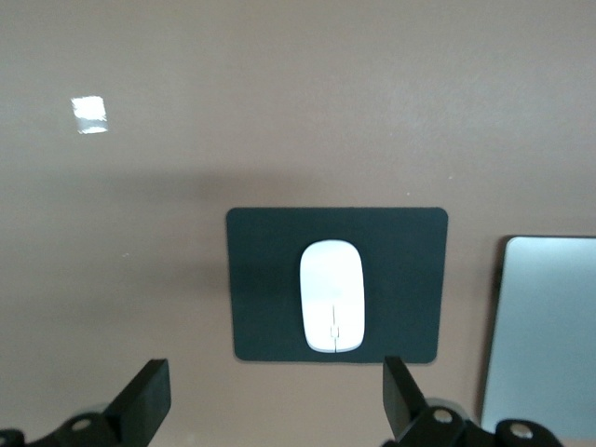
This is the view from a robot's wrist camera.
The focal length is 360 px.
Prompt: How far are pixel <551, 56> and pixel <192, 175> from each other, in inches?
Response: 13 inches

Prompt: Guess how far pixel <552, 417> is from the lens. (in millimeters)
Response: 369 millimeters

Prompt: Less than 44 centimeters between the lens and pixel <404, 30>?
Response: Yes

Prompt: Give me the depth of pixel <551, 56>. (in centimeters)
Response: 30 centimeters

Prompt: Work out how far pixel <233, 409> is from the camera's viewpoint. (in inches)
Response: 15 inches

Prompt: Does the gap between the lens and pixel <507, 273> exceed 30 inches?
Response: No

